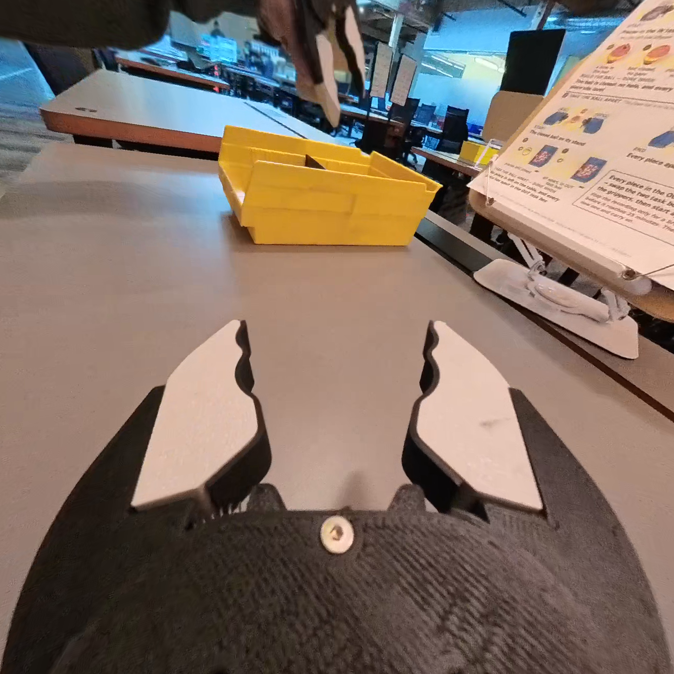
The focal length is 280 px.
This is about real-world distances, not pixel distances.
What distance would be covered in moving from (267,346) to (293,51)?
37.1cm

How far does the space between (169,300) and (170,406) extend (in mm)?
221

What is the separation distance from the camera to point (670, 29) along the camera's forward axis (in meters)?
0.31

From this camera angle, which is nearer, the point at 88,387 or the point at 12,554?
the point at 12,554

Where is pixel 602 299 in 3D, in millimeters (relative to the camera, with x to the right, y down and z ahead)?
(2043, -285, 2178)

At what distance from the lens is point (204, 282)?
29.6 cm

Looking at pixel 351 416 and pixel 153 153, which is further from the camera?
pixel 153 153

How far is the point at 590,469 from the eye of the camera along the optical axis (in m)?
0.22

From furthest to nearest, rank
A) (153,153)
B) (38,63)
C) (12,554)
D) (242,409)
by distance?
1. (38,63)
2. (153,153)
3. (12,554)
4. (242,409)

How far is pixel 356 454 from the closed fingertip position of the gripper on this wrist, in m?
0.10

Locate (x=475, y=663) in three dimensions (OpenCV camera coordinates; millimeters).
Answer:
(18, 43, 38)

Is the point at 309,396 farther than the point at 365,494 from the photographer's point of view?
Yes

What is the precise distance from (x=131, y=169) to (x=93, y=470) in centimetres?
61.8

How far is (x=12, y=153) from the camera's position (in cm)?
234.5

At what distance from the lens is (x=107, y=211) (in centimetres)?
36.7

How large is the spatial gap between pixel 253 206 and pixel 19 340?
24.7cm

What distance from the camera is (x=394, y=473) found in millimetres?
184

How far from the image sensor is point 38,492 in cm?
13.9

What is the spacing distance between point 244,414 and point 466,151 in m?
2.63

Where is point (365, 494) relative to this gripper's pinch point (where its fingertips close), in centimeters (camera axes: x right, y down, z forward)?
(1.7, 10.3, 2.6)

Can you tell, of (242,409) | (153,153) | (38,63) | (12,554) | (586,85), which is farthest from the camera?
(38,63)

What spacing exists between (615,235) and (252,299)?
37.6 centimetres

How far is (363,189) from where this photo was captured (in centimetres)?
38.0

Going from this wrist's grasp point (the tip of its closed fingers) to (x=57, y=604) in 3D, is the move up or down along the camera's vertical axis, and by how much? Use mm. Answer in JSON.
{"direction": "down", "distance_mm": 50}

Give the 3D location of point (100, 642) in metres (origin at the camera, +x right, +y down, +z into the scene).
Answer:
(-0.032, 0.042, 0.039)

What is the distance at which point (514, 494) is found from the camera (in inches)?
2.37

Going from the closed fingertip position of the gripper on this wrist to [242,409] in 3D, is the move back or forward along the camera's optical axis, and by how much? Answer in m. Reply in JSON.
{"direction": "back", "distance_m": 0.065}
